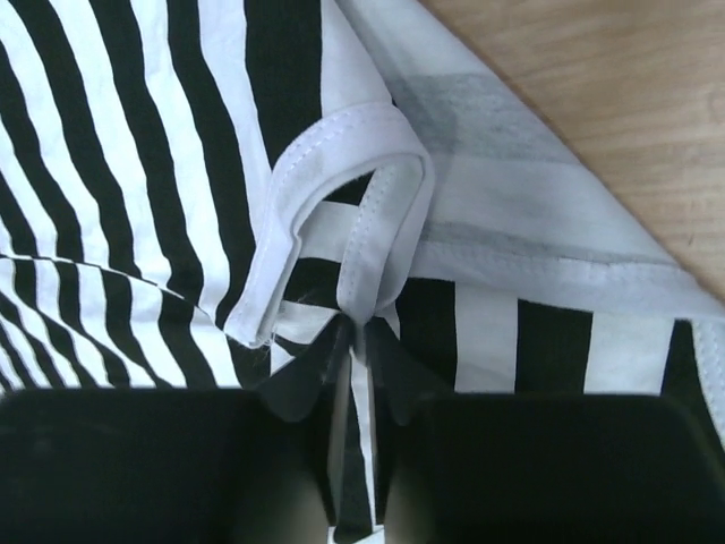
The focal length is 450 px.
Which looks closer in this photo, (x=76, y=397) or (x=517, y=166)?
(x=76, y=397)

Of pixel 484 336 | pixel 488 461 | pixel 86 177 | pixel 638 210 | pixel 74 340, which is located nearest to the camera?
pixel 488 461

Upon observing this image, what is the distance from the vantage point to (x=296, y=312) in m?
0.149

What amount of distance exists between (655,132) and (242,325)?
0.413 feet

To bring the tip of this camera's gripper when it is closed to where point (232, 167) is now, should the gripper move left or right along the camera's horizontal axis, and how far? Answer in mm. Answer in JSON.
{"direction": "left", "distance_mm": 40}

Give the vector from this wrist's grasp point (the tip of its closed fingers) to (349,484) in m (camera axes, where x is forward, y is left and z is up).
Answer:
(0.023, 0.003, -0.065)

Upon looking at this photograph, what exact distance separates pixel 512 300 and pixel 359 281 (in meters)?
0.044

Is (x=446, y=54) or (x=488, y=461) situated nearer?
(x=488, y=461)

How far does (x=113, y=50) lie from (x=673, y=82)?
0.163 m

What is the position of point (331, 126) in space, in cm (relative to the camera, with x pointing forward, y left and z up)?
(10.8, 0.8, 3.5)

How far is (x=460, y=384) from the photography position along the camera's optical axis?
14.1 cm

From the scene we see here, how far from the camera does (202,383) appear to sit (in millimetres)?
202

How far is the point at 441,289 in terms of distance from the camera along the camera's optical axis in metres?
0.133

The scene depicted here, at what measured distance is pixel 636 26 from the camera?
9.2 cm

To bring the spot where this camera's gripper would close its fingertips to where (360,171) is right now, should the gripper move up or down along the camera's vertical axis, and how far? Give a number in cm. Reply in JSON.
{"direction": "up", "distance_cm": 4.2}

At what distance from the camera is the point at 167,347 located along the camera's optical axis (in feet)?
0.657

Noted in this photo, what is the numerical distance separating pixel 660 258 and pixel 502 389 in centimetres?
5.8

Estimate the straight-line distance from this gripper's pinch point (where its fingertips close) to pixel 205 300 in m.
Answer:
0.066

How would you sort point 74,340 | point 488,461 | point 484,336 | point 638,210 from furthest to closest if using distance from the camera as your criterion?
1. point 74,340
2. point 484,336
3. point 638,210
4. point 488,461

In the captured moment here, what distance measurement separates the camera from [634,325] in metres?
0.115

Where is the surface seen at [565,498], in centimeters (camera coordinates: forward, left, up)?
(3.0, -1.4, -1.6)

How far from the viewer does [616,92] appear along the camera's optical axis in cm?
9.9

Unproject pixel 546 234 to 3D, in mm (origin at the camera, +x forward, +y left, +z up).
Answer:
(115, -47, 10)

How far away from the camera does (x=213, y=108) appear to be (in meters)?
0.138

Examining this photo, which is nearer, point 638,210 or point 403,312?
point 638,210
